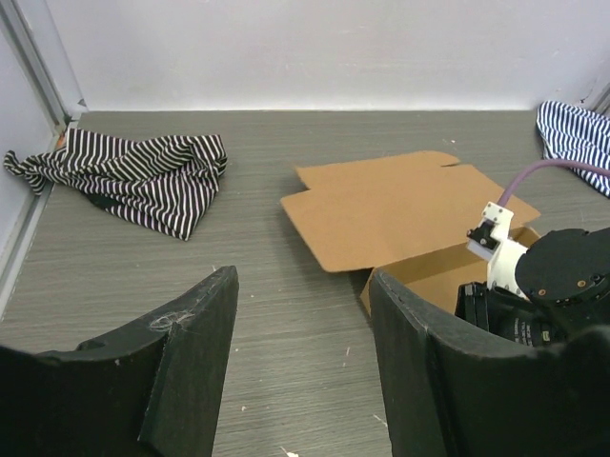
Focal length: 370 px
Checking: how far is the spot at pixel [199, 332] from my camera right now? Answer in a sentence. It's roughly 9.8 centimetres from the lens.
Can you tell how far the spot at pixel [398, 19] is from the camera? Tell me briefly. 67.1 centimetres, roughly.
distance from camera to the spot at pixel [383, 78]? Answer in a sentence. I'd say 75.3 centimetres.
